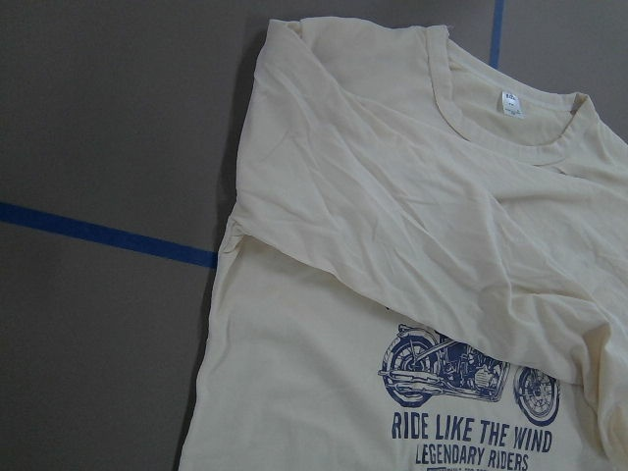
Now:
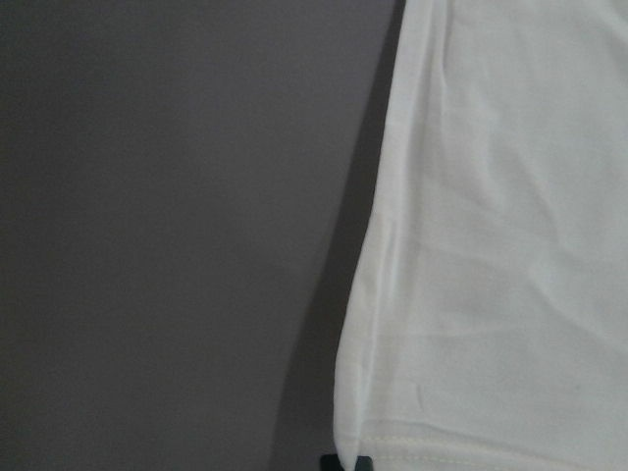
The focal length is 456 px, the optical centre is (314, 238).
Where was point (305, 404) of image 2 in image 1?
out of view
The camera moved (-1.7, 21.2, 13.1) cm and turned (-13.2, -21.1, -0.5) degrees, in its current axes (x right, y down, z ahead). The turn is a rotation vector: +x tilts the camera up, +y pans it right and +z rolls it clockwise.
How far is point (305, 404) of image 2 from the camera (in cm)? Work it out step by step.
In image 1: out of view, so can't triangulate
Estimated depth ≈ 17.7 cm
